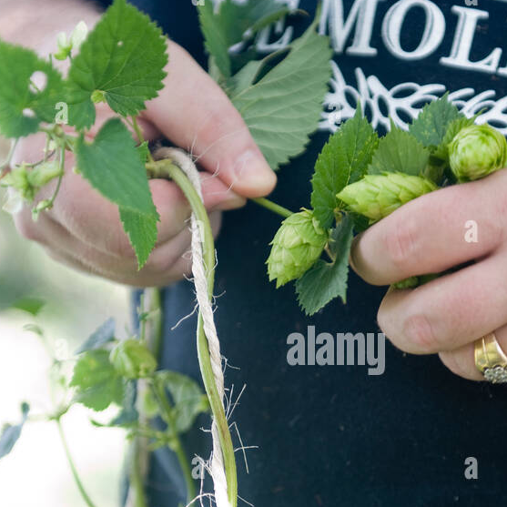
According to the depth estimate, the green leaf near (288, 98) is fifty-three centimetres from the camera.
